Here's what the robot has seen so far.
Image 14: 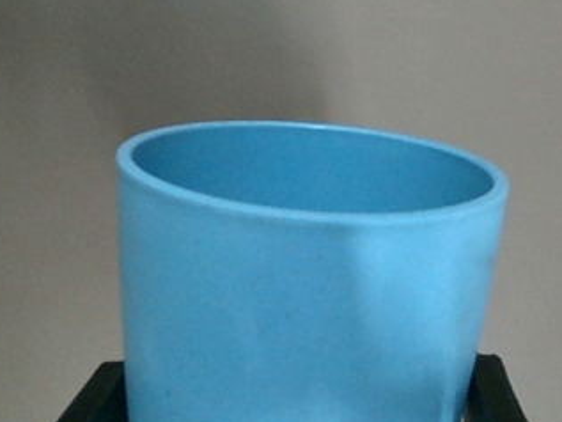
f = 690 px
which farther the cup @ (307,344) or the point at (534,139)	The point at (534,139)
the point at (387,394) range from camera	12.0 cm
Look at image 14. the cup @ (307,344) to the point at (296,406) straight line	1.2 cm
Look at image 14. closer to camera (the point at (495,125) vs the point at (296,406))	The point at (296,406)
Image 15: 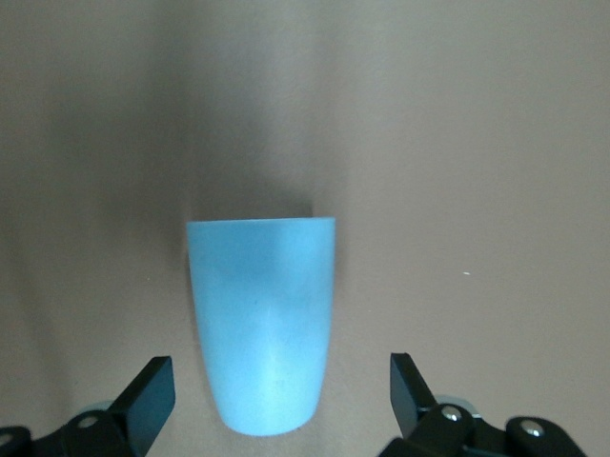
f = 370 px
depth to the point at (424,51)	24.8 cm
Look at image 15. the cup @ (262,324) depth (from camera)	17.0 cm
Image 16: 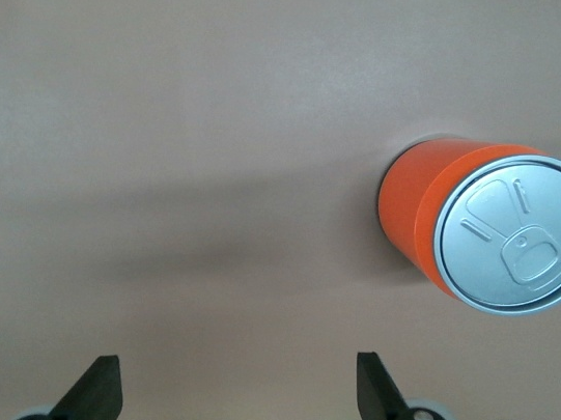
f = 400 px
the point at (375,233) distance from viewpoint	61.6 cm
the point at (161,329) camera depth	64.9 cm
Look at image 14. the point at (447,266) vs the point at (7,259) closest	The point at (447,266)
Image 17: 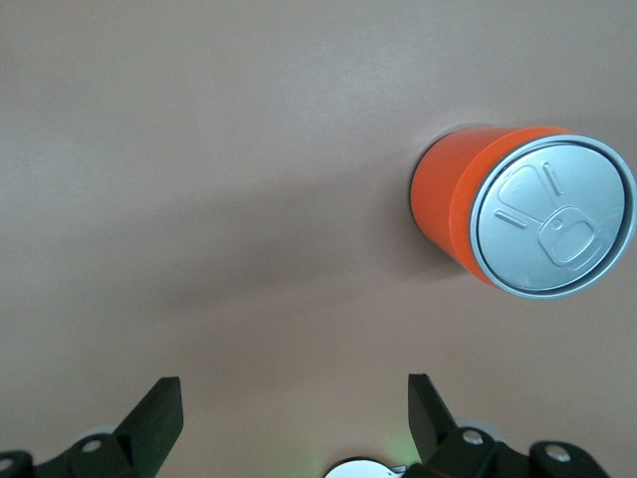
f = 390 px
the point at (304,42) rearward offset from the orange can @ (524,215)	13.8 cm
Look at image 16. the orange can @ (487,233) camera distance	40.5 cm
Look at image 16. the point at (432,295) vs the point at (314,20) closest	The point at (314,20)
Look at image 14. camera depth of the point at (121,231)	13.2 cm
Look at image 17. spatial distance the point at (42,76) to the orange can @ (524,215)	62.3 cm
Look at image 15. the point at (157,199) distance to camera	21.9 cm
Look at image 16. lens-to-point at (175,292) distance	63.6 cm
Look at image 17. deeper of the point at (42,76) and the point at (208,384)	The point at (208,384)
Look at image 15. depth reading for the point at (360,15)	24.3 cm
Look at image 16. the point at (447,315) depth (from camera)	64.3 cm
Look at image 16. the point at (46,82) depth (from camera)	56.9 cm
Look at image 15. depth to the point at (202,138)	22.6 cm
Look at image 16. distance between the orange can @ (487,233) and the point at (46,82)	60.8 cm
